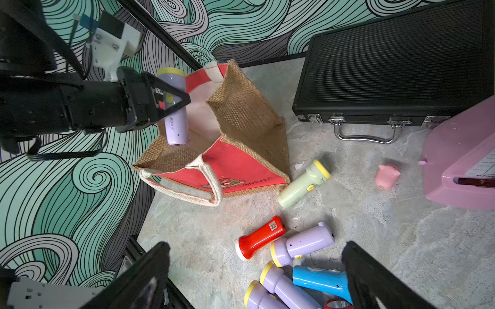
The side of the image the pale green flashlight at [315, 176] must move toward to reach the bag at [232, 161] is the left.
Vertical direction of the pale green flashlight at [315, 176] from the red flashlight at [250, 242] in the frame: up
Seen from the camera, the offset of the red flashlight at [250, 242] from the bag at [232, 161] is 2.9 cm right, 17.4 cm down and 8.2 cm forward.
